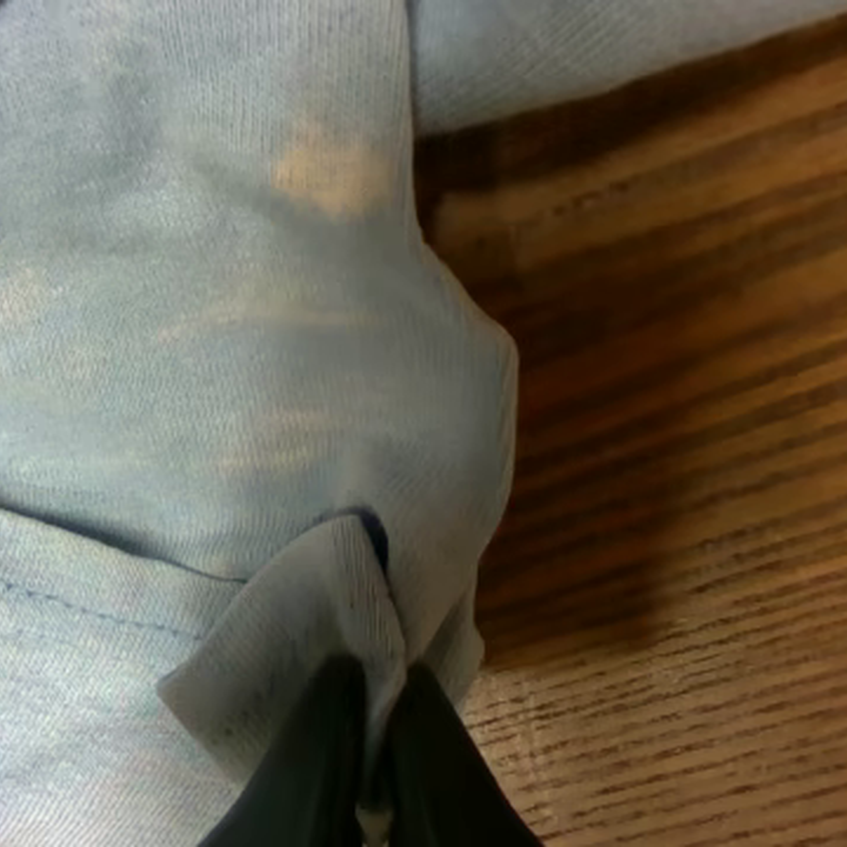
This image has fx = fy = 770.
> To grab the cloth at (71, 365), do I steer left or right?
Left.
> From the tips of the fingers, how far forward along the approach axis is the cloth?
1.5 cm.
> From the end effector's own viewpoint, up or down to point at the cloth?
Up.
